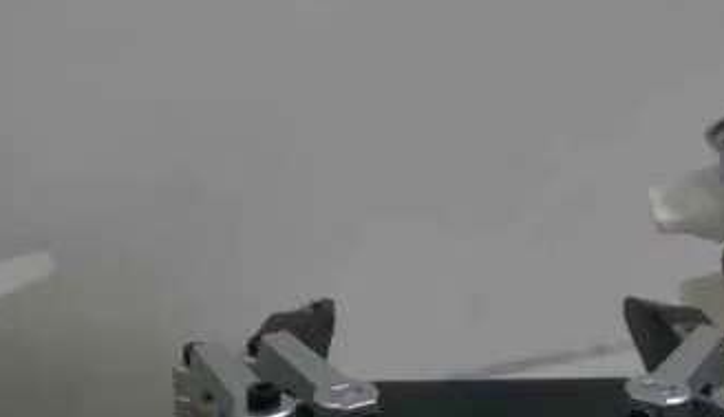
The surface at (526, 316) lies at a distance from the surface at (405, 237) of about 13.5 cm.
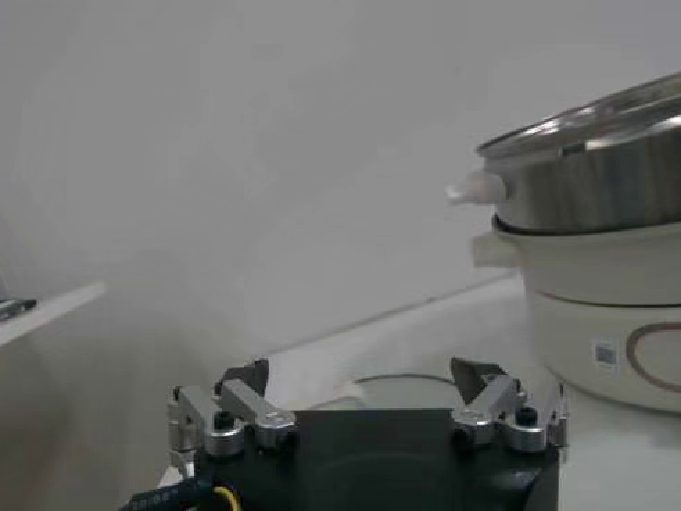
The surface at (68, 482) lies at a distance from the steamer seen at (666, 160) of about 99.4 cm.
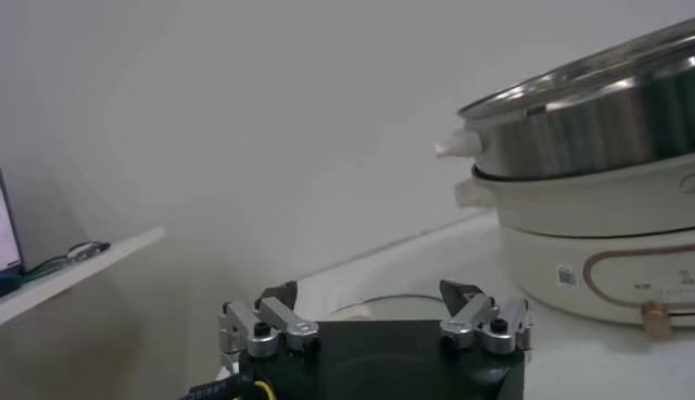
The surface at (342, 152) lies at a distance from the steamer seen at (586, 121) of about 46.7 cm.
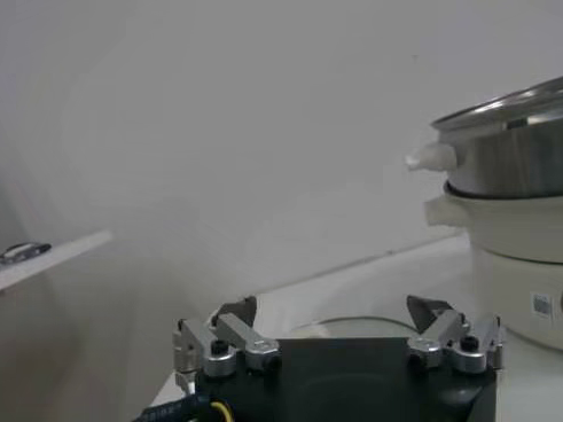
The surface at (128, 286) lies at a distance from the surface at (192, 284) of about 12.7 cm.
